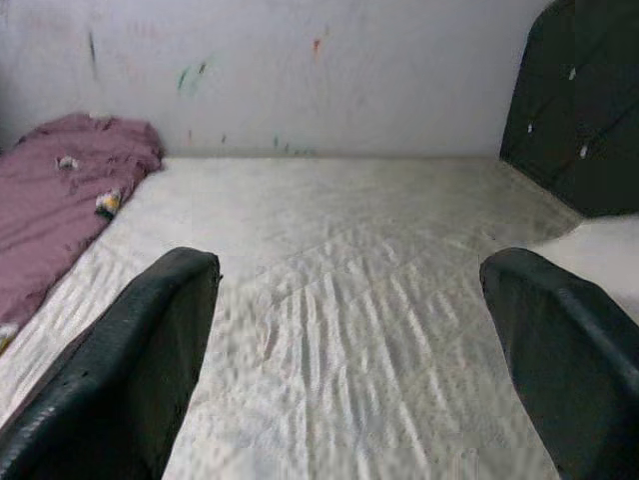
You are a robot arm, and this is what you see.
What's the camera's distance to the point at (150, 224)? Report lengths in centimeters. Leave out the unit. 101.9
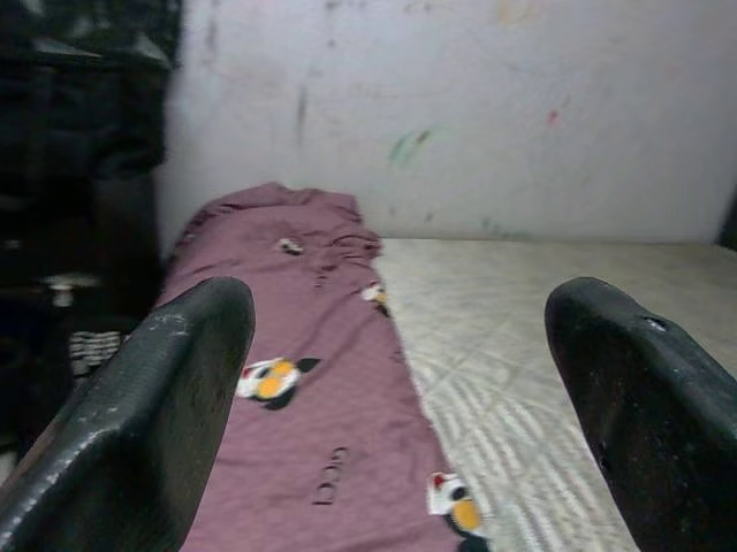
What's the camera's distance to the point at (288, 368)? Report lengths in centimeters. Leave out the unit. 73.6
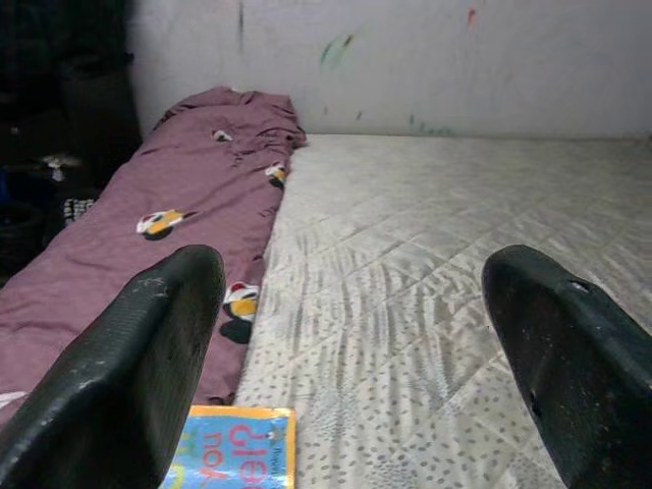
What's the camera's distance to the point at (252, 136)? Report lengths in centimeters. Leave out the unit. 124.1
